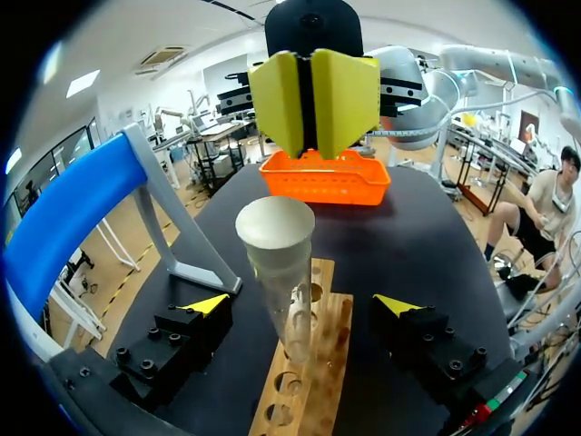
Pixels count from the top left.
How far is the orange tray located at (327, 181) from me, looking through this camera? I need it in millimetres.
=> Roughly 395 mm.
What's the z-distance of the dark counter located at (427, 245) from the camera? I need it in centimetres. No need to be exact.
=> The depth is 32 cm.
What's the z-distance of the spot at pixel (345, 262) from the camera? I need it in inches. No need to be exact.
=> That's 12 in.
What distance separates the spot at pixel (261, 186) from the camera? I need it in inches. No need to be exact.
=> Estimated at 21 in.
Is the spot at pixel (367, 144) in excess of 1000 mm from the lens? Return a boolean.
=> True
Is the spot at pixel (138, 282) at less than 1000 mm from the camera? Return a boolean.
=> False
